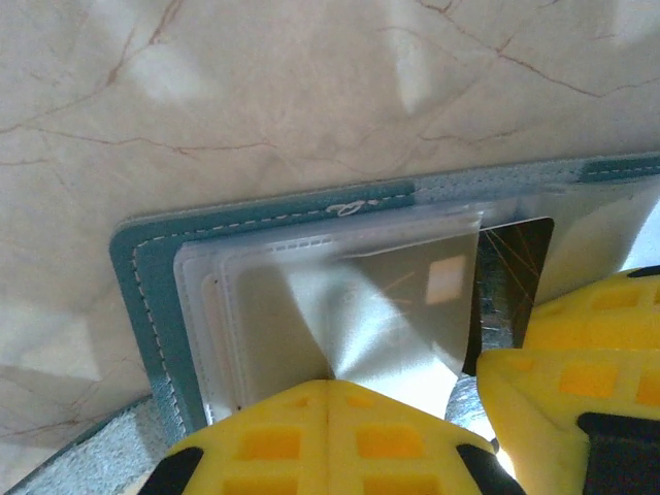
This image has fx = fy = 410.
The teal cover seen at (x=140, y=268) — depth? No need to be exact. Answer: 7 centimeters
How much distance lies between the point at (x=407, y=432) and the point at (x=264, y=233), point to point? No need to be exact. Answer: 4 centimeters
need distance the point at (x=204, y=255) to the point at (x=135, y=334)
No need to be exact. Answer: 2 centimeters
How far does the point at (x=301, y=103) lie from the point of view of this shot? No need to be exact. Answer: 7 centimeters
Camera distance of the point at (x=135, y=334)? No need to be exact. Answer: 8 centimeters
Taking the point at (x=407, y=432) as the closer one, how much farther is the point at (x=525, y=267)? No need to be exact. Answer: 2 centimeters
